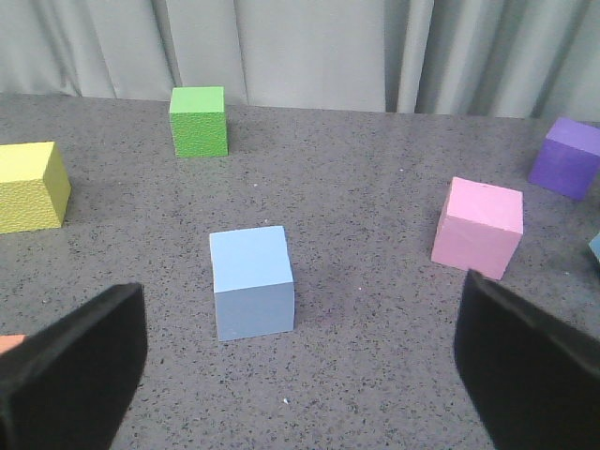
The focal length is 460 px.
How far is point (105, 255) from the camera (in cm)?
42.6
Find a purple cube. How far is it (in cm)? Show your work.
Pixel: (567, 163)
Edges: (557, 191), (582, 123)
Apparent size = √((582 - 557)² + (191 - 123)²) = 72 px
Real size ≈ 8.0 cm
Depth = focal length · real size / apparent size = 460 · 8.0 / 72 = 51.1 cm
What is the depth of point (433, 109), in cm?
67.6
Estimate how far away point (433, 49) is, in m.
0.629
